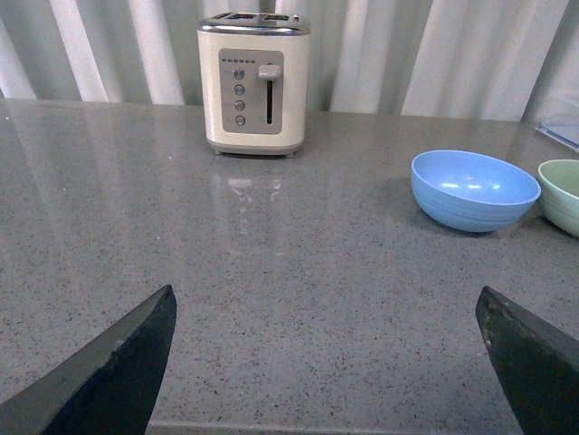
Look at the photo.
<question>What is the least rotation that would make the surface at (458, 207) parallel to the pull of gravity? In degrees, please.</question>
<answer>16</answer>
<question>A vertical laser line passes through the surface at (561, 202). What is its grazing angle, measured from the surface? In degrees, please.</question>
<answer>20</answer>
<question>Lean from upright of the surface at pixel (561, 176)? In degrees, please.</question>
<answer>23</answer>
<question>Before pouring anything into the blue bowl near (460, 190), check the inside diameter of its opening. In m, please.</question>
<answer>0.124</answer>
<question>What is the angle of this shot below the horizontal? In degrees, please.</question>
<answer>31</answer>
